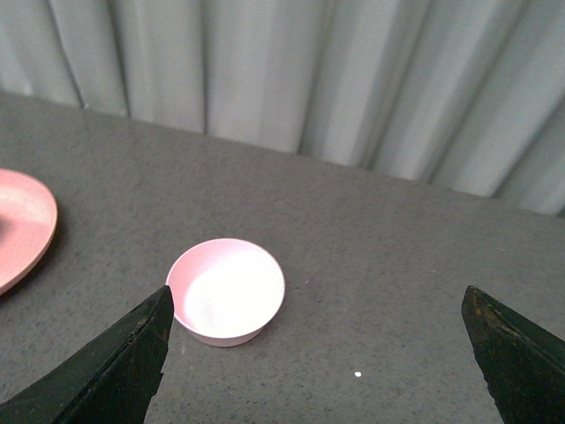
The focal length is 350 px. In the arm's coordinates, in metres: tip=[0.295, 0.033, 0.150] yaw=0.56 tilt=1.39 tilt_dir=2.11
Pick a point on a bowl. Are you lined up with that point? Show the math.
Bowl: pixel (228, 290)
Going straight down, the gripper lands: below the picture
Offset right in the picture ≈ -0.043 m
Offset up in the picture ≈ 0.192 m
Picture right, in the arm's axes = (cos(yaw), sin(yaw)) = (cos(0.56), sin(0.56)) = (0.847, 0.531)
Picture up, in the arm's axes = (-sin(yaw), cos(yaw)) = (-0.531, 0.847)
Move = offset right × picture right + offset up × picture up = -0.043 × (0.847, 0.531) + 0.192 × (-0.531, 0.847) = (-0.138, 0.140) m
New position = tip + move = (0.295, 0.033) + (-0.138, 0.140) = (0.157, 0.173) m
Length of the move = √((-0.138)² + 0.140²) = 0.197 m
Lined up (within 0.02 m)? 0.197 ≥ 0.02, so no
